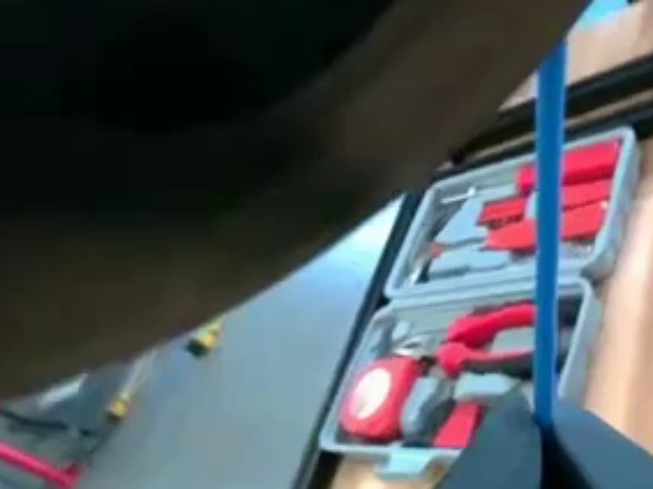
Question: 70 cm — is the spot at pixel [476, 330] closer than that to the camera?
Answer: Yes.

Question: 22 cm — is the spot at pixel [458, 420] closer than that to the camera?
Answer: No.

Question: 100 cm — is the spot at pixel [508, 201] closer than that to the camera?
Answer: Yes.

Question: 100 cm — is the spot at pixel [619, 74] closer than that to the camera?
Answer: Yes.

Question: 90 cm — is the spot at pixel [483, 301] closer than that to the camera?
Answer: Yes.

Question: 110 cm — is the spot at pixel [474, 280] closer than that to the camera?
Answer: Yes.

